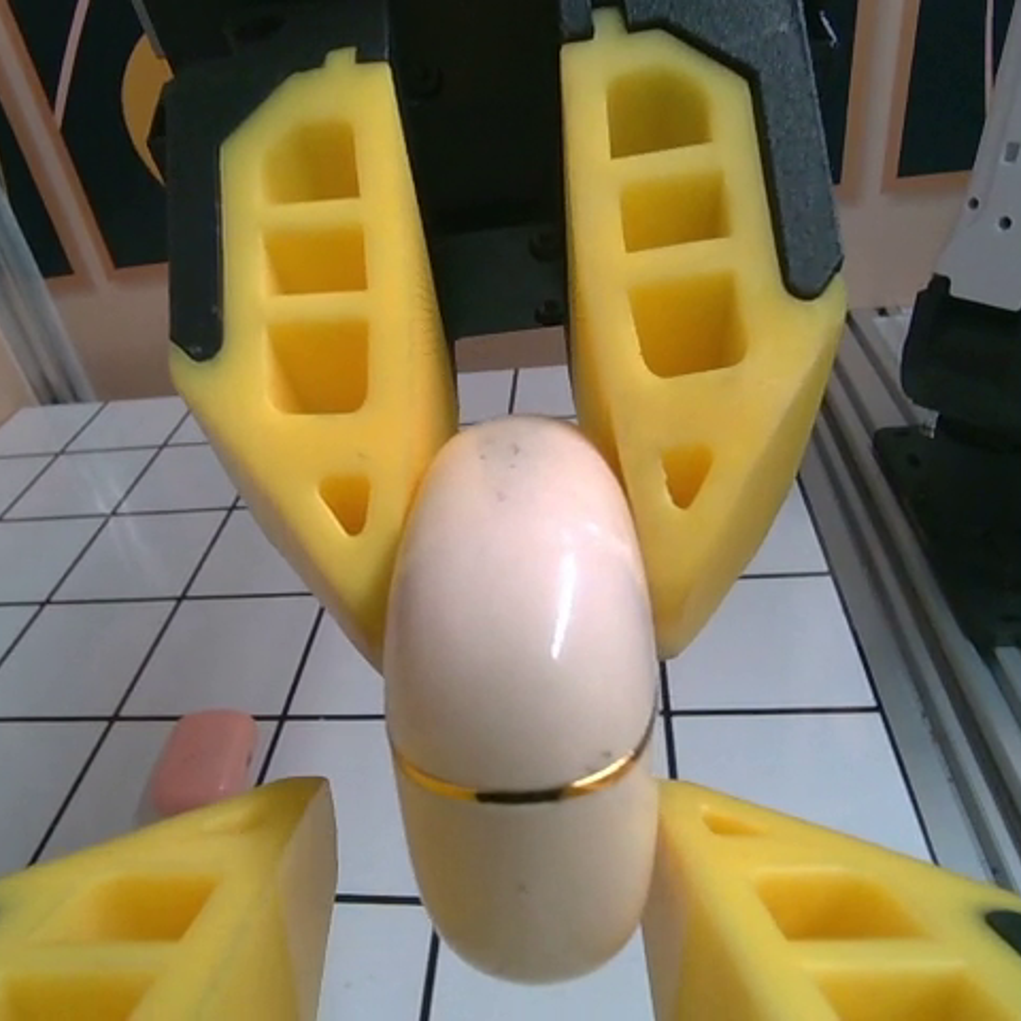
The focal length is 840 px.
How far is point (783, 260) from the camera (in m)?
0.083
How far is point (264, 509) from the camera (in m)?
0.087
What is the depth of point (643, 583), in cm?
7.6
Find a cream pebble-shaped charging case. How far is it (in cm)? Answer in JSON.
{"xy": [520, 632], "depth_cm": 6.6}
